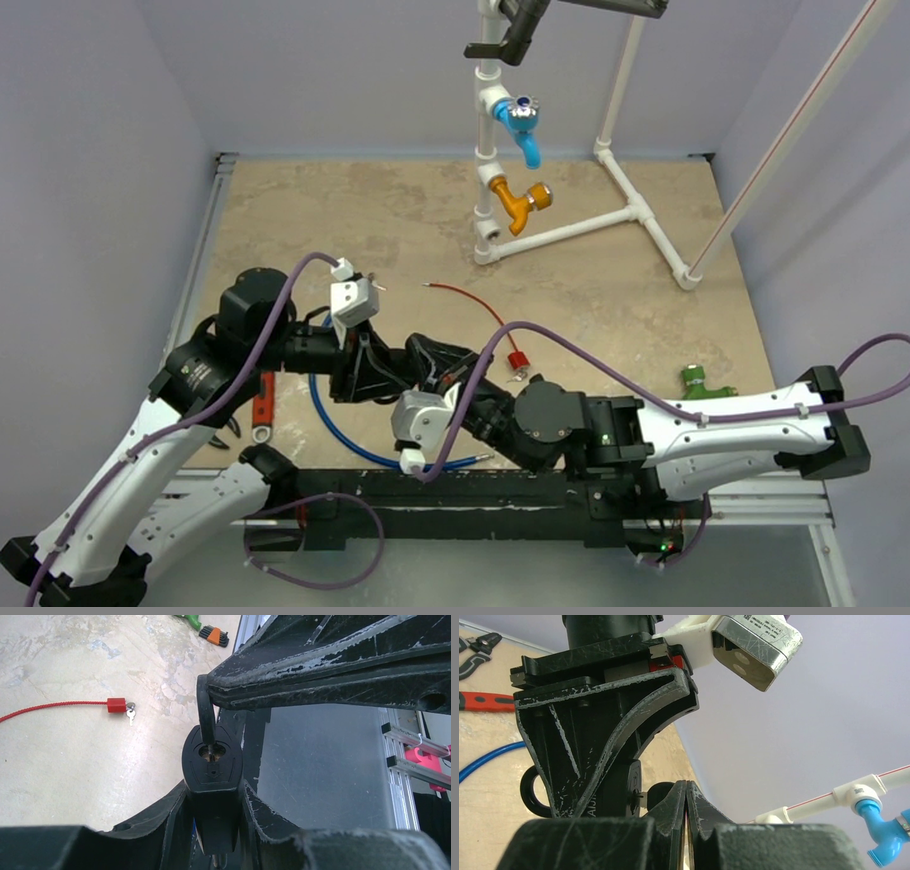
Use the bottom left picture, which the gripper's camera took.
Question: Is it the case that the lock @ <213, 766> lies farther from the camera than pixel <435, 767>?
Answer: No.

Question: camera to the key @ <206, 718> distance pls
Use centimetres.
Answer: From the viewpoint of this photo, the key @ <206, 718> is 9.2 cm away.

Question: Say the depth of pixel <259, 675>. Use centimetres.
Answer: From the viewpoint of this photo, pixel <259, 675> is 7.3 cm away.

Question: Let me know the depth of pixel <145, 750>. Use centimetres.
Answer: The depth of pixel <145, 750> is 42.3 cm.

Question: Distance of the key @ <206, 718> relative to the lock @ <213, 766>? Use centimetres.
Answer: Taking depth into account, the lock @ <213, 766> and the key @ <206, 718> are 2.2 cm apart.

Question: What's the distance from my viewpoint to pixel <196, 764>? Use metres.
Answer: Looking through the camera, pixel <196, 764> is about 0.103 m away.

